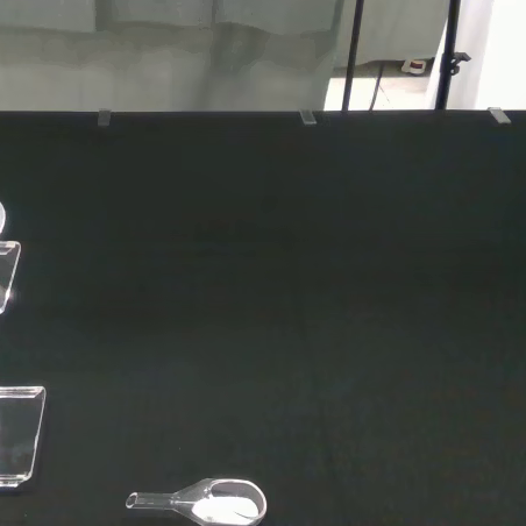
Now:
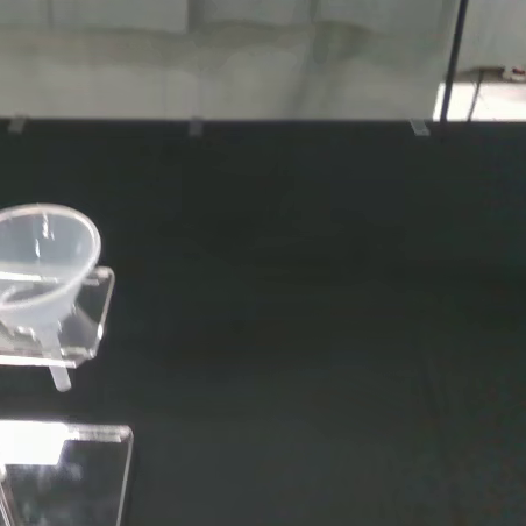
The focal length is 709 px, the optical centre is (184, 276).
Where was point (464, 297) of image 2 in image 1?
[336, 266]
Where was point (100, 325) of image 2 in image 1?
[8, 288]
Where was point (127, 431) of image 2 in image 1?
[40, 388]
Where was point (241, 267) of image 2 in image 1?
[144, 245]
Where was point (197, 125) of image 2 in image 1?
[106, 116]
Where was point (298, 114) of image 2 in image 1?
[205, 108]
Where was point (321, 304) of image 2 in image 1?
[214, 275]
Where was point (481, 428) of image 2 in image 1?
[343, 373]
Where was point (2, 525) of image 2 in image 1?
out of view
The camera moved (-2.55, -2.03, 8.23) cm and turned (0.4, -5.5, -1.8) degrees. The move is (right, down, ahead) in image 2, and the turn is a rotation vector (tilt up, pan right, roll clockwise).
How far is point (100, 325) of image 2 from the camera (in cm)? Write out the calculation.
In image 1: (8, 288)
Lens distortion: small
With the camera's turn undone = (8, 288) rotated by (-0.4, 5.5, 1.8) degrees = (78, 288)
Shift in y = 288 - 325 = -37 px
Pixels from centre = 288 - 276 = 12 px
Depth = (focal length × move down - pixels from centre × move ahead) / shift = (709 × (-2.03) - 12 × 8.23) / (-37) = (-1439.27 - 98.76) / (-37) = -1538.03 / (-37) = 41.6 cm
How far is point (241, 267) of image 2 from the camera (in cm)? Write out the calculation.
In image 1: (144, 245)
Lens distortion: small
With the camera's turn undone = (144, 245) rotated by (-0.4, 5.5, 1.8) degrees = (213, 250)
Shift in x = 213 - 241 = -28 px
Pixels from centre = 213 - 184 = 29 px
Depth = (focal length × move right - pixels from centre × move ahead) / shift = (709 × (-2.55) - 29 × 8.23) / (-28) = (-1807.95 - 238.67) / (-28) = -2046.62 / (-28) = 73.1 cm
